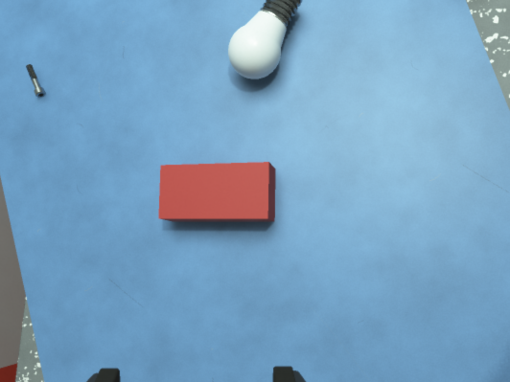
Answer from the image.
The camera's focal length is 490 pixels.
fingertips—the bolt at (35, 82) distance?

About 39.0 cm.

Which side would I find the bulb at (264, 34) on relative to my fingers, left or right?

Right.

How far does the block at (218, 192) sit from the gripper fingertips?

About 23.5 cm.

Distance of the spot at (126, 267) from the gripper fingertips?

About 28.2 cm.

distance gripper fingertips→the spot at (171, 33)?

About 35.4 cm.

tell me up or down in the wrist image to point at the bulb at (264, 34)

Up.

